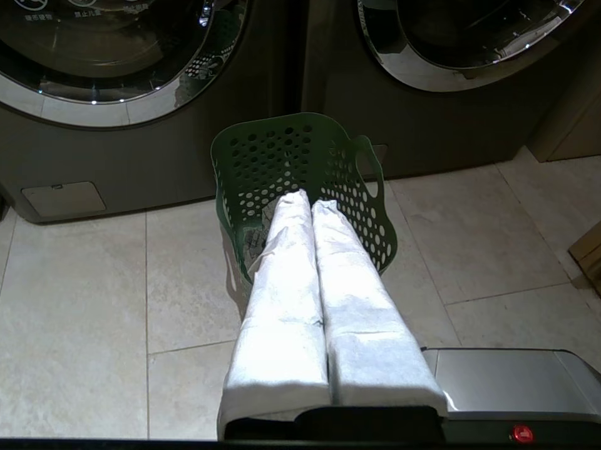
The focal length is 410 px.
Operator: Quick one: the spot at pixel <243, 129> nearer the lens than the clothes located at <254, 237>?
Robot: Yes
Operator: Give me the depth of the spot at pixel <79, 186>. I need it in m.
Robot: About 0.904 meters
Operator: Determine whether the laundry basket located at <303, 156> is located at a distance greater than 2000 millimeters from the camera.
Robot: No
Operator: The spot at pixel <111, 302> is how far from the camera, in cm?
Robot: About 89.2 centimeters
